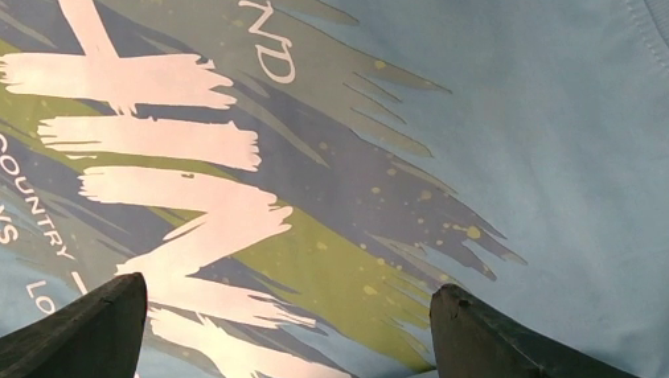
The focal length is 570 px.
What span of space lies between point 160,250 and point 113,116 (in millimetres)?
67

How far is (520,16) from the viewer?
0.183 m

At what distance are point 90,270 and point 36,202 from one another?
0.044 metres

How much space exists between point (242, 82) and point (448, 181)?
0.282 ft

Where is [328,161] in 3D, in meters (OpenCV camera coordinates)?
(-0.003, -0.010, 0.224)

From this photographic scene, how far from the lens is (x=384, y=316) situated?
245mm

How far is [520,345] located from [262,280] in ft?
0.567

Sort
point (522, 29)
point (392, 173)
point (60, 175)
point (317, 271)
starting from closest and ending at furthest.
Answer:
point (522, 29), point (392, 173), point (317, 271), point (60, 175)

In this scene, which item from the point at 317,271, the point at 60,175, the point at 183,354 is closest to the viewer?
the point at 317,271

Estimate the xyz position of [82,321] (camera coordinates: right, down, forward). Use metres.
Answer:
(-0.048, 0.025, 0.104)

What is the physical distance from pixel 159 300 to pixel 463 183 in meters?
0.165

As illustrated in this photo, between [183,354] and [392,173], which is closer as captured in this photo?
[392,173]

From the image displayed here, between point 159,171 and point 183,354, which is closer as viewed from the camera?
point 159,171

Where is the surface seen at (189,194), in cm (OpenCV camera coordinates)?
(-6.4, 0.3, 25.0)

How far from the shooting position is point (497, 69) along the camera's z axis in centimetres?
19.1

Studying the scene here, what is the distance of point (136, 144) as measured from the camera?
0.247 m

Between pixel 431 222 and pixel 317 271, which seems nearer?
pixel 431 222

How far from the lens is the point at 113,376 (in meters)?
0.120

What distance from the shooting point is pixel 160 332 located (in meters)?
0.294

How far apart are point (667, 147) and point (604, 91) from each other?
0.027 metres

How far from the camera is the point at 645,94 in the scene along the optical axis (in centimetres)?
18.3

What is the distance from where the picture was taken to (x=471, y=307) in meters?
0.120

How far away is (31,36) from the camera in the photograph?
24.0 centimetres
